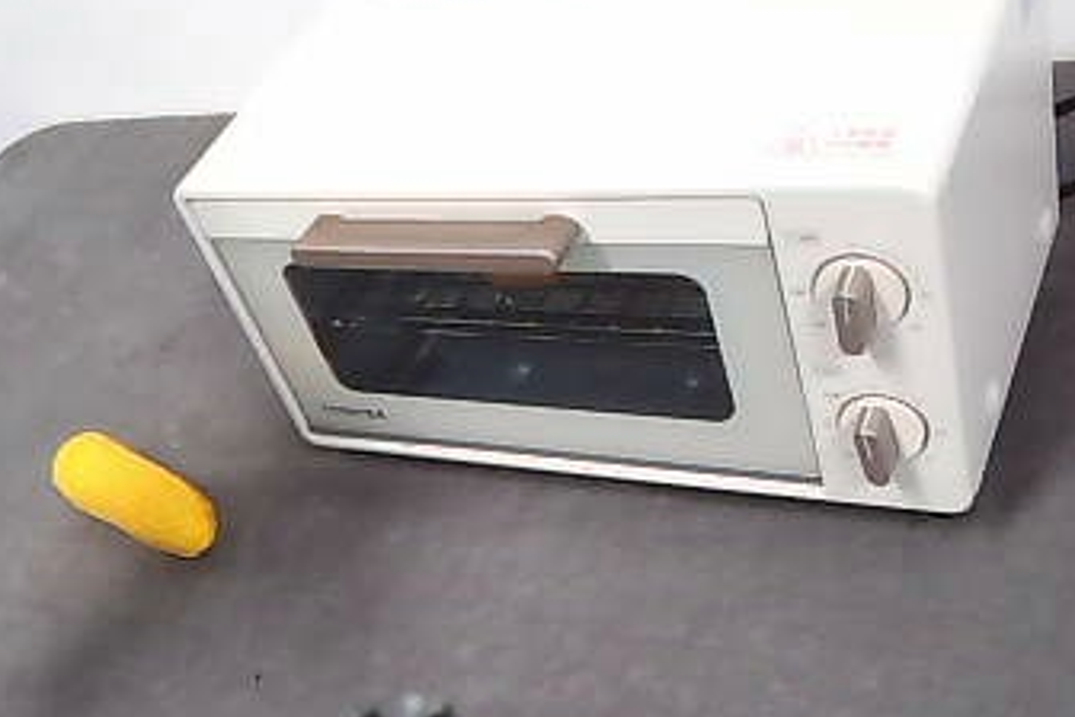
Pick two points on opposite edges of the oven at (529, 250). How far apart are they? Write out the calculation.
Physical size ≈ 41.2 cm
Opposite edges: (216, 279), (1057, 202)
Apparent size = √((1057 − 216)² + (279 − 202)²) = 845 px
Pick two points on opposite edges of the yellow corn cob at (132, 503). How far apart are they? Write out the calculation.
Physical size ≈ 4.5 cm
Opposite edges: (119, 529), (156, 459)
Apparent size = √((156 − 119)² + (529 − 459)²) = 79 px
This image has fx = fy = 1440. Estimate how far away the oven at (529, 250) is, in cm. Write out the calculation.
Depth = focal length × physical size / apparent size = 1440 × 41.2 / 845 = 70.2 cm
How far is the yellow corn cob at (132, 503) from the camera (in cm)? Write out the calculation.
Depth = focal length × physical size / apparent size = 1440 × 4.5 / 79 = 82.0 cm
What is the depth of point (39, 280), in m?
1.085
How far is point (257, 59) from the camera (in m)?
1.133
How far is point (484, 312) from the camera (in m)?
0.677
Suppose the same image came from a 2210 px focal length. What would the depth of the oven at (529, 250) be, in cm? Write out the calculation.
Depth = focal length × physical size / apparent size = 2210 × 41.2 / 845 = 107.8 cm
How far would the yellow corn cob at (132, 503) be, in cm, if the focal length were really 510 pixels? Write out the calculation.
Depth = focal length × physical size / apparent size = 510 × 4.5 / 79 = 29.1 cm
